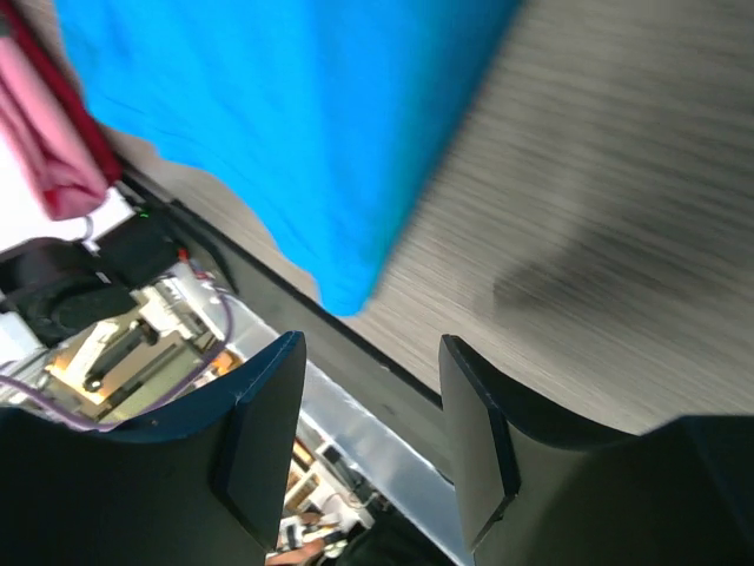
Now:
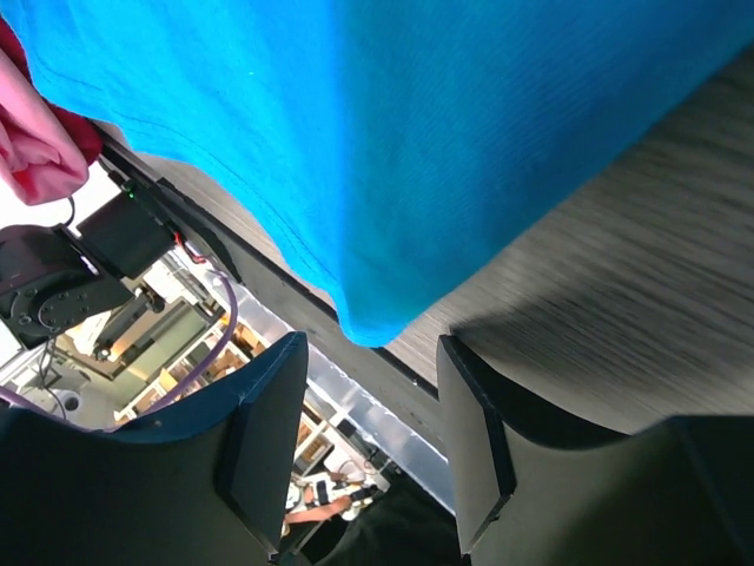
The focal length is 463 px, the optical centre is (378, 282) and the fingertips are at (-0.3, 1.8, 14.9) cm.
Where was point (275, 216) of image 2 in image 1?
[271, 208]
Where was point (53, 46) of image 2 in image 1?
[110, 78]
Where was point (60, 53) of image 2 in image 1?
[115, 83]
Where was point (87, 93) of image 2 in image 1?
[133, 115]
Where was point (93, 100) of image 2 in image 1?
[136, 120]
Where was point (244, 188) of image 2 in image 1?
[248, 187]
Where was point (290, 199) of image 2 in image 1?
[281, 189]
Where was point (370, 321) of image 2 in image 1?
[341, 279]
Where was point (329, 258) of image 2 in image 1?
[311, 237]
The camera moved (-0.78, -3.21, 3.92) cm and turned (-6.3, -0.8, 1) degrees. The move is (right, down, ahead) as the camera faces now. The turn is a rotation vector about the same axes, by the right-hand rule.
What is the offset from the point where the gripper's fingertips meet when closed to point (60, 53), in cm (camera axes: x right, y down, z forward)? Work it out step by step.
In image 1: (115, 83)
Lens distortion: small
With the camera's turn undone = (115, 83) rotated by (6.3, 0.8, -1) degrees = (105, 26)
Shift in x = 105 - 60 = 45 px
Pixels from centre = 105 - 378 = -273 px
Depth = (focal length * move right - pixels from centre * move ahead) / shift = (463 * (-0.78) - (-273) * 3.92) / 45 = (-361.14 - (-1070.16)) / 45 = 709.02 / 45 = 15.8 cm
Right of the camera ~ -11.0 cm
Down from the camera ~ -7.9 cm
From the fingertips = (right, down, depth) - fingertips = (-11.0, -7.9, 15.8) - (-0.3, 1.8, 14.9) = (-10.7, -9.7, 0.9) cm
Would the fingertips close on that exact spot? no
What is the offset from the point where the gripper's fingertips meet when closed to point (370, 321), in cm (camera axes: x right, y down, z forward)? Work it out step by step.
In image 1: (341, 279)
Lens distortion: small
With the camera's turn undone = (341, 279) rotated by (6.3, 0.8, -1) degrees = (347, 228)
Shift in y = 228 - 321 = -93 px
Pixels from centre = 228 - 282 = -54 px
Depth = (focal length * move down - pixels from centre * move ahead) / shift = (463 * (-3.21) - (-54) * 3.92) / (-93) = (-1486.23 - (-211.68)) / (-93) = -1274.55 / (-93) = 13.7 cm
Right of the camera = (x - centre x) * depth / focal length = (370 - 378) * 13.7 / 463 = -0.2 cm
Down from the camera = (y - centre y) * depth / focal length = (321 - 282) * 13.7 / 463 = 1.2 cm
From the fingertips = (right, down, depth) - fingertips = (-0.2, 1.2, 13.7) - (-0.3, 1.8, 14.9) = (0.1, -0.6, -1.2) cm
Would the fingertips close on that exact spot? maybe
